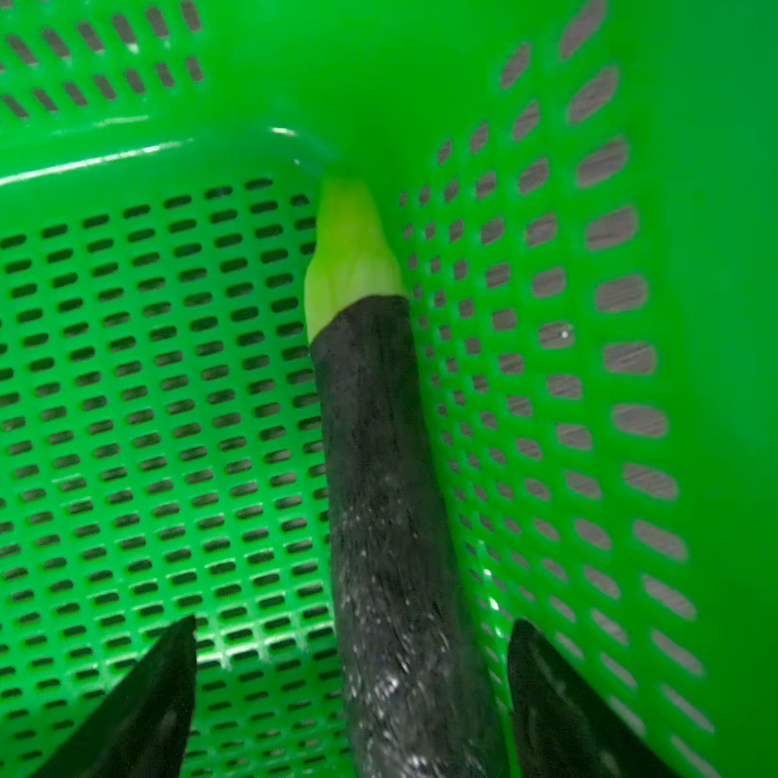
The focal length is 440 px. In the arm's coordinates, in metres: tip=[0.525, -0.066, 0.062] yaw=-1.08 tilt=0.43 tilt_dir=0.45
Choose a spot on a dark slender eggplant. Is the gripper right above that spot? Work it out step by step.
Dark slender eggplant: pixel (386, 504)
Spot straight below the gripper: (360, 622)
Gap right in the picture ≈ 0.006 m
Gap up in the picture ≈ 0.025 m
Picture right, in the arm's axes = (cos(yaw), sin(yaw)) = (cos(-1.08), sin(-1.08)) = (0.471, -0.882)
Picture up, in the arm's axes = (-sin(yaw), cos(yaw)) = (0.882, 0.471)
Move = gap right * picture right + gap up * picture up = 0.006 * (0.471, -0.882) + 0.025 * (0.882, 0.471) = (0.025, 0.006) m
Goal = tip + move = (0.525, -0.066) + (0.025, 0.006) = (0.550, -0.060) m
Distance to move = sqrt(0.025^2 + 0.006^2) = 0.026 m
Lined up (within 0.02 m)? 0.026 >= 0.02, so no
